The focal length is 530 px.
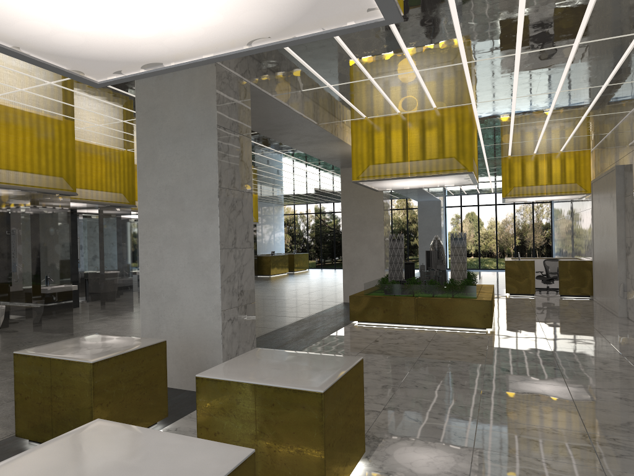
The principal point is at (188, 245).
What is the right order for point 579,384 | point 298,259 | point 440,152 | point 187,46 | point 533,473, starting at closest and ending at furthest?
point 187,46 → point 533,473 → point 579,384 → point 440,152 → point 298,259

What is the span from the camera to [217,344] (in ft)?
28.2

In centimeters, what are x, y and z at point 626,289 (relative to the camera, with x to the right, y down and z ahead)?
(1305, 130, 1574)

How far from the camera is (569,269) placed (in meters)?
21.3

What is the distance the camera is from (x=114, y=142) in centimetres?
1773

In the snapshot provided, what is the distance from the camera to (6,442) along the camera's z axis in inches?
263

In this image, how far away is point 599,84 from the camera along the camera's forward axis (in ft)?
39.5

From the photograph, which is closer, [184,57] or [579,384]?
[184,57]

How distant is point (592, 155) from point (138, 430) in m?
24.6

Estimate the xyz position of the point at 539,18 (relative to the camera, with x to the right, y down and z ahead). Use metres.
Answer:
(5.56, -3.59, 8.35)

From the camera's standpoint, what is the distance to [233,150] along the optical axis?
9018 mm

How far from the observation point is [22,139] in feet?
42.7

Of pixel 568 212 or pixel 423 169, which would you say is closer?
pixel 423 169

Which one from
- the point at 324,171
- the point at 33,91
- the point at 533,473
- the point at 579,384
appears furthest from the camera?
the point at 324,171

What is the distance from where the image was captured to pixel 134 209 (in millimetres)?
22191

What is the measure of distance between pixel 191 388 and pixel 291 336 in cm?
562

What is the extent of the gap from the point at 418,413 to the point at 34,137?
10546 mm

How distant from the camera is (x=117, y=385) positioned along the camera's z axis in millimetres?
6300

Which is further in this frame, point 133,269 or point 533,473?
point 133,269

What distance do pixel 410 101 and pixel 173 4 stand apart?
11137 mm

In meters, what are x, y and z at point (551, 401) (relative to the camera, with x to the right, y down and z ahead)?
(5.39, 2.32, 7.86)

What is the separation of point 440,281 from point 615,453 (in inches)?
414

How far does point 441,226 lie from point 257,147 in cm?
2633
